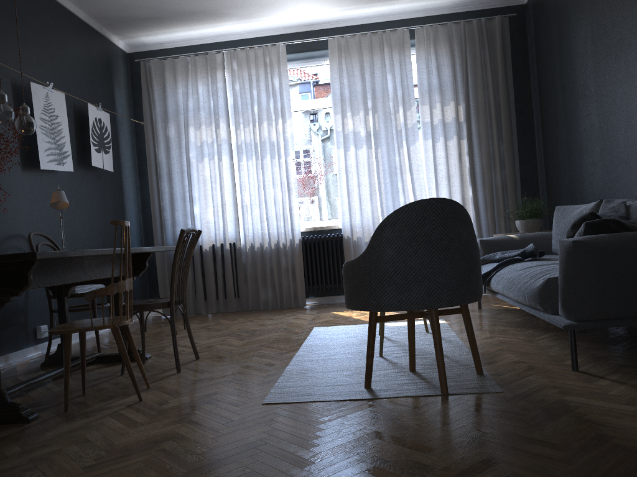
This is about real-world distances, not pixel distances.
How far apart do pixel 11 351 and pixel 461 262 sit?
10.5ft

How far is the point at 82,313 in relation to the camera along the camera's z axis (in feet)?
15.7

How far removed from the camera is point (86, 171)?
505cm

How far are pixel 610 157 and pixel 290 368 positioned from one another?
2.79 m

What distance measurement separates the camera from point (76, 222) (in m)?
4.80

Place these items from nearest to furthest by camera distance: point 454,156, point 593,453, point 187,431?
point 593,453, point 187,431, point 454,156

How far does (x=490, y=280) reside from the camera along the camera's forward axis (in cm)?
381

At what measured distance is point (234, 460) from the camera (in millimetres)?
1749

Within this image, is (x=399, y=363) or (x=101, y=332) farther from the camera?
(x=101, y=332)

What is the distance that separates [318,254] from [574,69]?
9.56ft

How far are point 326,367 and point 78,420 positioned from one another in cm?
121

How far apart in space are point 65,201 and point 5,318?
96 centimetres

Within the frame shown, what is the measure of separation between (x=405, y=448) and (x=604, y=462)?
560 mm

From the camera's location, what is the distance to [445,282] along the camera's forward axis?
7.48 feet

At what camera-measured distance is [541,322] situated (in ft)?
12.4

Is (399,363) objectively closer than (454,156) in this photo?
Yes

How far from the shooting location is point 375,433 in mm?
1890

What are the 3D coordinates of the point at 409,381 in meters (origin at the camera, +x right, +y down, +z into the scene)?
(0.42, 0.61, 2.51)

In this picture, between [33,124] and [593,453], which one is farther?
[33,124]

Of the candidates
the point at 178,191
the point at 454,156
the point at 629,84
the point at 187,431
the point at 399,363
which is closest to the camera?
the point at 187,431

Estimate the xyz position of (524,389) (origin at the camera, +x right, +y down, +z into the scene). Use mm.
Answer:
(838, 582, 2248)

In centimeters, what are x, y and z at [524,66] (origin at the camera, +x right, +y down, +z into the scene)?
(212, -187, 569)

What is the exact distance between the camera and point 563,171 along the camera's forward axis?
196 inches
